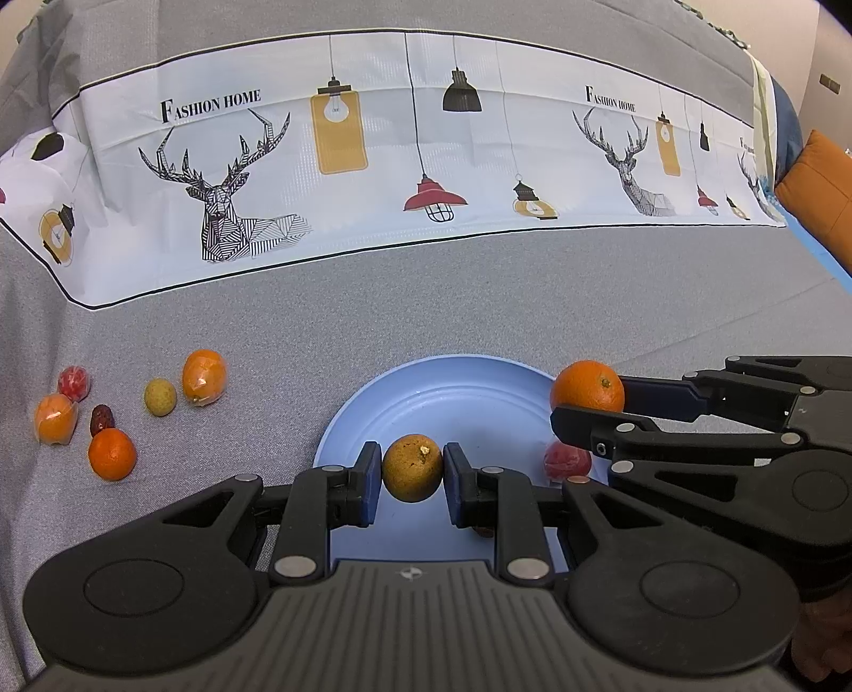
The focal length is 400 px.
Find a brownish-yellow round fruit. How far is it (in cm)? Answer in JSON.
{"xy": [412, 469], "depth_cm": 13.7}
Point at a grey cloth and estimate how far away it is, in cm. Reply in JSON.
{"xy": [426, 297], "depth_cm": 36.1}
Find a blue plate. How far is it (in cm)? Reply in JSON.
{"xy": [457, 384], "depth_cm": 28.2}
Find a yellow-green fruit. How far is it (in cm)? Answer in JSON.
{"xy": [160, 395], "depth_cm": 24.5}
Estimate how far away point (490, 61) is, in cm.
43.8
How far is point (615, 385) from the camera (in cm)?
17.3
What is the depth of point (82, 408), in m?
0.246
